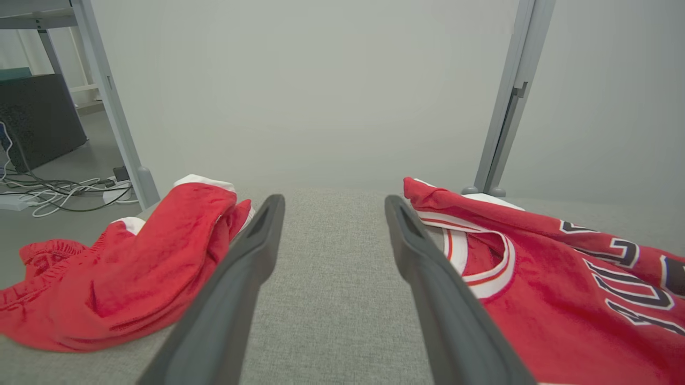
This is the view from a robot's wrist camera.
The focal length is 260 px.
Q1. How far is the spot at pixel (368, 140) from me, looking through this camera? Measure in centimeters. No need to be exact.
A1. Maybe 66 centimeters.

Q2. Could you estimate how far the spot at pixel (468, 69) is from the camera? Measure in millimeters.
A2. Somewhere near 558 millimeters.

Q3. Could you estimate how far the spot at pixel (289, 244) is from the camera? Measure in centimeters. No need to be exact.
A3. The depth is 29 centimeters.

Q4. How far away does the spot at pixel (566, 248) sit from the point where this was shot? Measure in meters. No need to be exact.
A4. Roughly 0.23 meters.

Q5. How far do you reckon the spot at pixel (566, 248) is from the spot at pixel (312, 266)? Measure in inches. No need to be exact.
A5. Around 9 inches, point to point.

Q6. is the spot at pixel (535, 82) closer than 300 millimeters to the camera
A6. No

